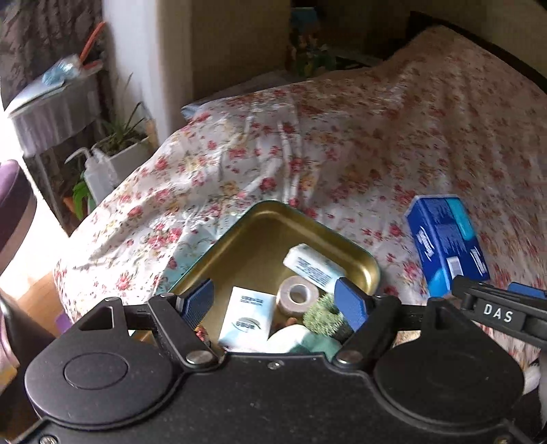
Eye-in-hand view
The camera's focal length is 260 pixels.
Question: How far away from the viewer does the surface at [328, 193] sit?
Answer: 39.9 cm.

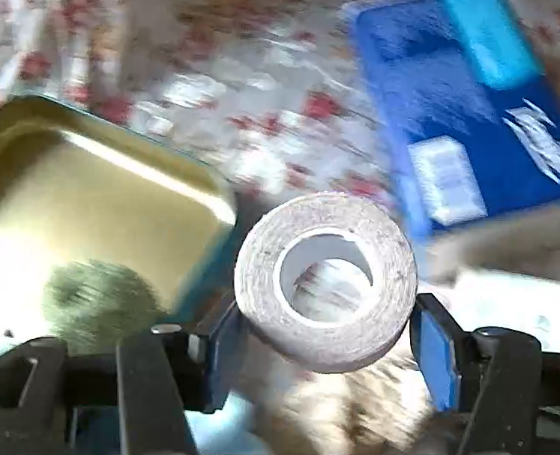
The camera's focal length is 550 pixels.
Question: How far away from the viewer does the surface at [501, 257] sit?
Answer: 26.7 cm.

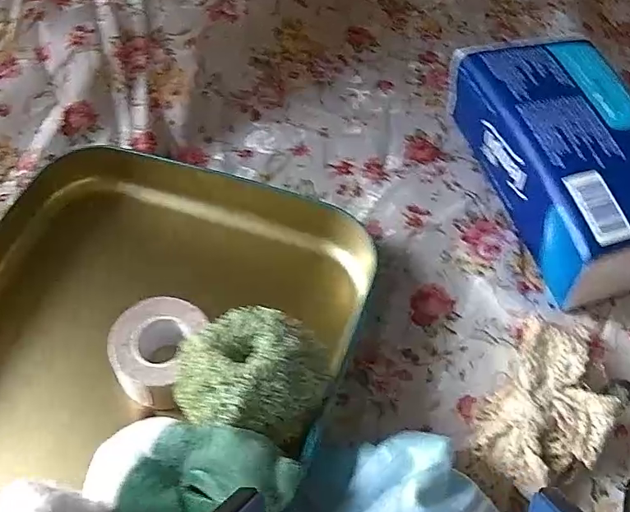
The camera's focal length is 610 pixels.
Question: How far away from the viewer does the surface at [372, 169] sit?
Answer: 35.8 cm.

